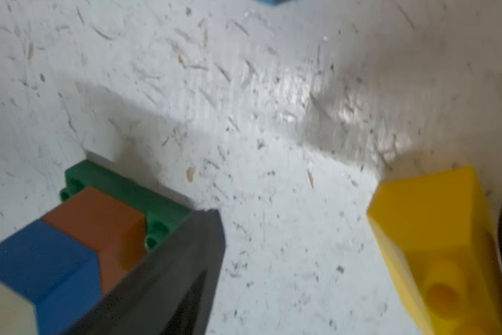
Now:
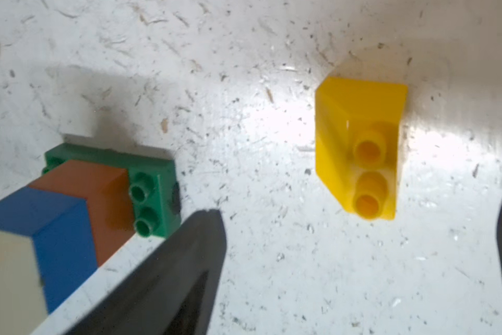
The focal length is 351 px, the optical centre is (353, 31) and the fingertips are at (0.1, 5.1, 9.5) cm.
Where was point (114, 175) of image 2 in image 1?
[130, 221]
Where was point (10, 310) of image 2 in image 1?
out of view
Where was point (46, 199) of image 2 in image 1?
[58, 243]
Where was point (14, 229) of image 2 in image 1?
[19, 288]
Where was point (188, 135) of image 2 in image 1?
[213, 191]
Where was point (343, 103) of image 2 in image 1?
[393, 232]
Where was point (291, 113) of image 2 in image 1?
[333, 204]
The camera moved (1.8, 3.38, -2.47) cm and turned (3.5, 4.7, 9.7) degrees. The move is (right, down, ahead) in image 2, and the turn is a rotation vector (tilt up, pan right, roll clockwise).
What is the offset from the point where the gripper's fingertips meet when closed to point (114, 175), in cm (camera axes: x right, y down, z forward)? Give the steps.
Same point in image 1: (130, 221)
Lens distortion: small
Corrected for the turn = (130, 221) rotated by (-3.5, -4.7, -9.7) degrees = (119, 303)
Disparity in y = 303 - 175 = 128 px
Pixels from centre = 303 - 31 = 272 px
Depth = (focal length * move down - pixels from centre * move ahead) / disparity = (351 * 3.38 - 272 * (-2.47)) / 128 = (1186.38 - (-671.84)) / 128 = 1858.22 / 128 = 14.5 cm
Right of the camera ~ -9.9 cm
Down from the camera ~ 5.5 cm
Offset = (right, down, depth) - fingertips = (-9.9, 5.5, 14.5) - (0.1, 5.1, 9.5) = (-10.0, 0.4, 5.0) cm
Between the fingers? no
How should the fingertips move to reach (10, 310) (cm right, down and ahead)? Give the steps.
Same point in image 1: out of view, so can't triangulate
Depth ~ 11.6 cm
Right of the camera ~ -11.4 cm
Down from the camera ~ 8.6 cm
Offset = (right, down, depth) - fingertips = (-11.4, 8.6, 11.6) - (0.1, 5.1, 9.5) = (-11.5, 3.5, 2.1) cm
Between the fingers? no
